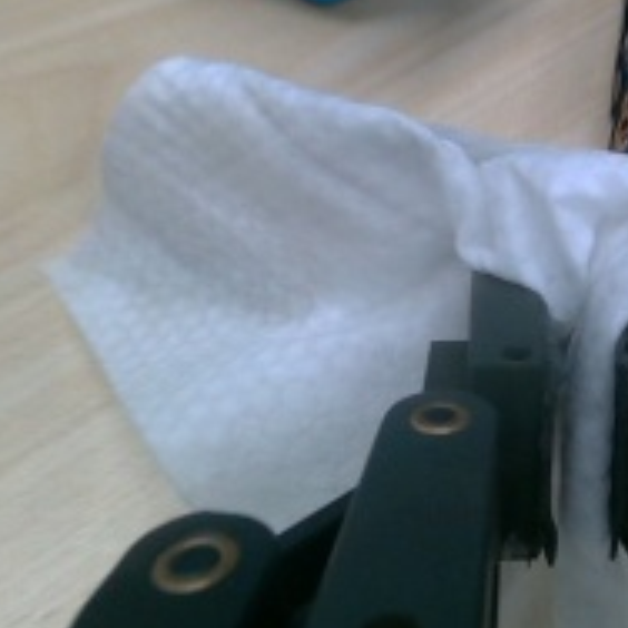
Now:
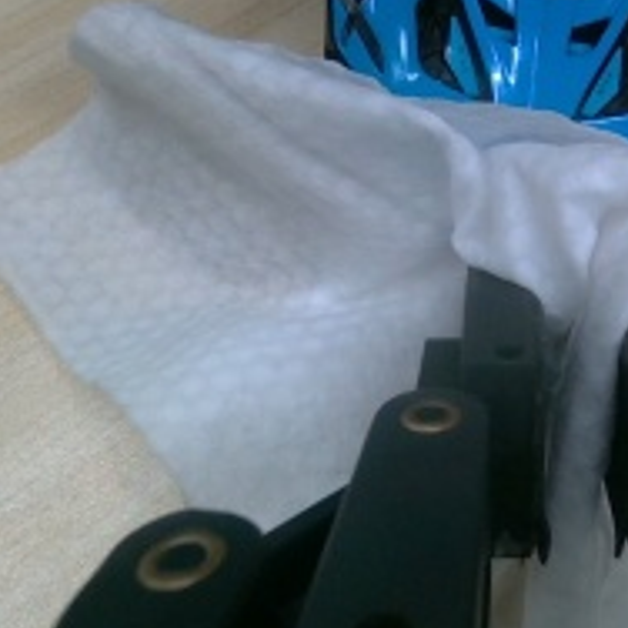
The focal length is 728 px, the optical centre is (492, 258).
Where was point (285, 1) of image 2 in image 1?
[559, 124]
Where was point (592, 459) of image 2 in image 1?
moved
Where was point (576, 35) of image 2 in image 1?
out of view
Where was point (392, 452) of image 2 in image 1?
on the gripper
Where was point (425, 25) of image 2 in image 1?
out of view
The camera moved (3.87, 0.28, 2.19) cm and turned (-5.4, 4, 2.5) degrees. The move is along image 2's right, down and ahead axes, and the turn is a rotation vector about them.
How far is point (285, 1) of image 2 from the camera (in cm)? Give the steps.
In image 1: (559, 124)
Lens distortion: small
Without the rotation = (559, 124) rotated by (5.4, -4, -2.5) degrees = (501, 50)
Parallax in x = 501 − 285 = 216 px
Pixels from centre = 501 − 492 = 9 px
Depth = (focal length × move right − pixels from centre × move ahead) / parallax = (728 × 3.87 − 9 × 2.19) / 216 = (2817.36 − 19.71) / 216 = 2797.65 / 216 = 13.0 cm
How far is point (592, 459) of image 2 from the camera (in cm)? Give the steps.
In image 1: it moved, so can't triangulate
Estimated depth ≈ 7.8 cm
